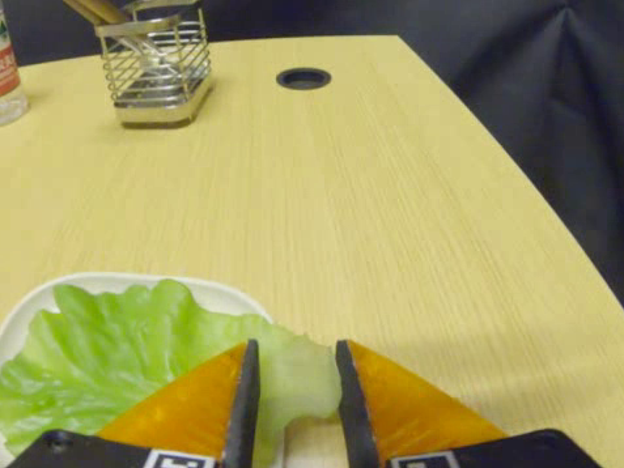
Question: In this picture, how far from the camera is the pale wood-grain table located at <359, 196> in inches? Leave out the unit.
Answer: 11.2

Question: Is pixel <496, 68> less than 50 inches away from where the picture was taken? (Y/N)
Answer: Y

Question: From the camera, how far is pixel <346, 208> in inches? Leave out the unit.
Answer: 10.7

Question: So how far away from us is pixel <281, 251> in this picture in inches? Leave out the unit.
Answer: 9.5

